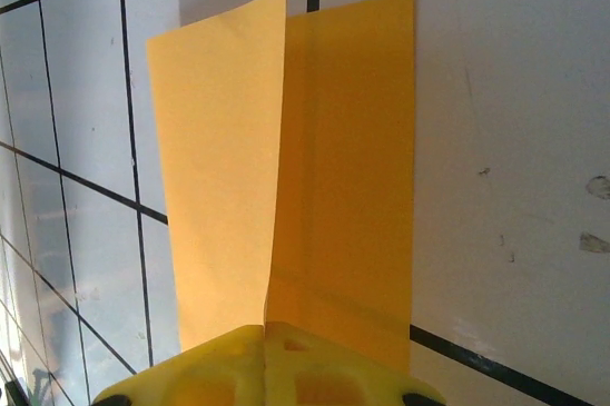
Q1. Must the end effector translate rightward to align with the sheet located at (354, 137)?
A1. yes

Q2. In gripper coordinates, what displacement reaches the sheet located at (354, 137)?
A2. right by 0.022 metres, up by 0.036 metres, forward by 0.032 metres

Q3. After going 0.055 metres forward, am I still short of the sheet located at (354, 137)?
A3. no

